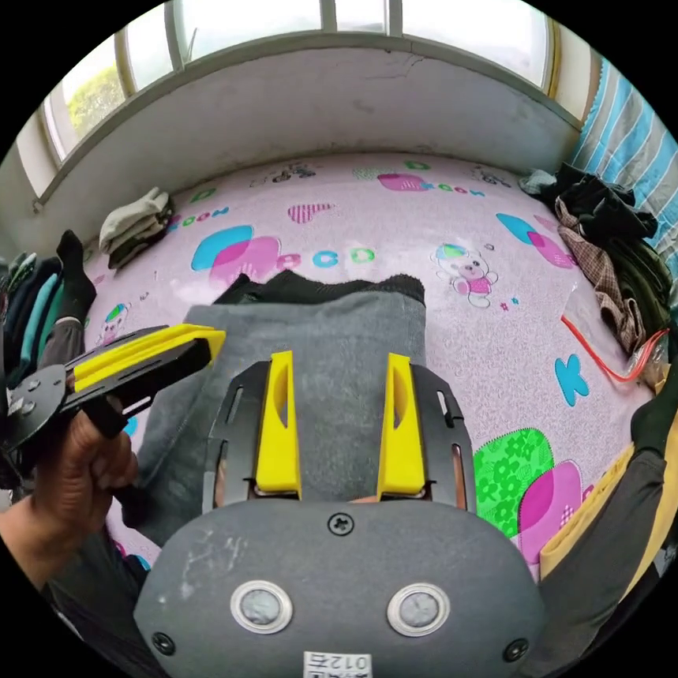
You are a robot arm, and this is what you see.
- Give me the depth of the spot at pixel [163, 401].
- approximately 19.0cm
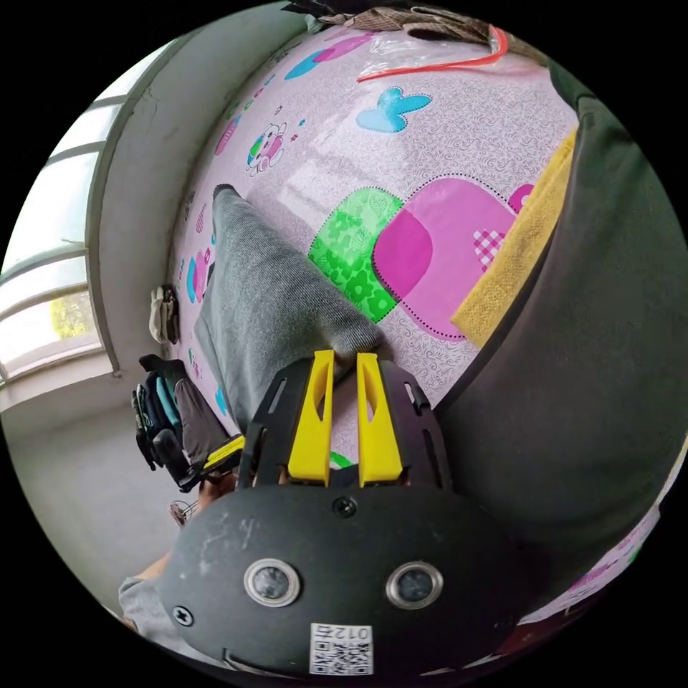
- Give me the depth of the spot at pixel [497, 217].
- approximately 11.6cm
